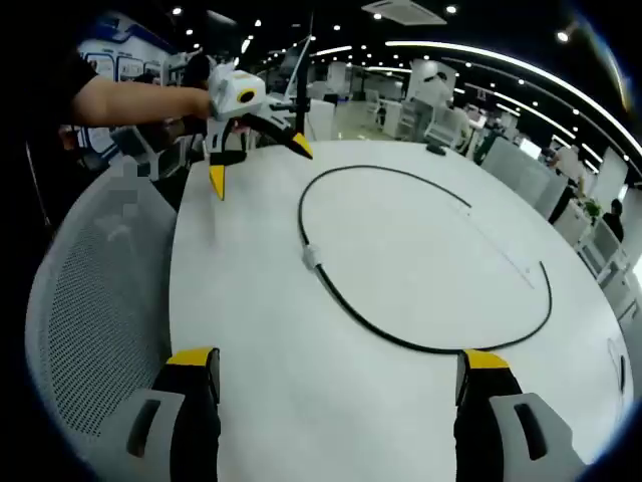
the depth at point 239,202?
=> about 35.6 cm
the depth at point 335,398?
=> about 16.0 cm
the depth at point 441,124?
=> about 239.8 cm
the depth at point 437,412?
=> about 14.6 cm
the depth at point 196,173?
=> about 43.9 cm
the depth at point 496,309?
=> about 23.8 cm
